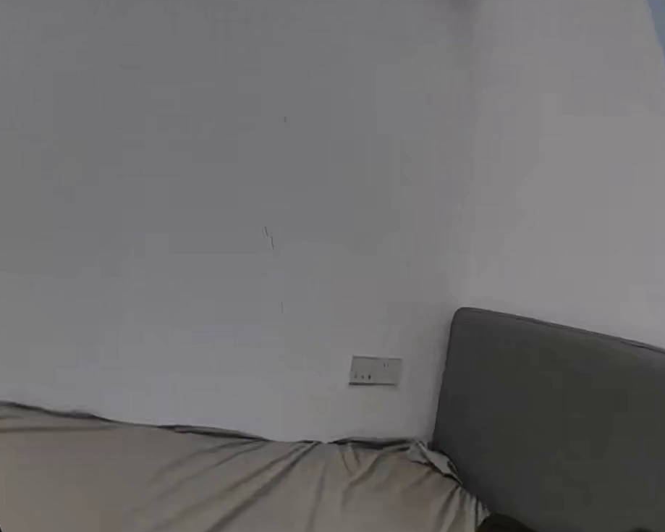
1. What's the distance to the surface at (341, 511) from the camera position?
867 mm.
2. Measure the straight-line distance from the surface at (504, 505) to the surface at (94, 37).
1885 mm.
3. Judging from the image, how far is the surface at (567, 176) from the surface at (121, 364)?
1398 mm.
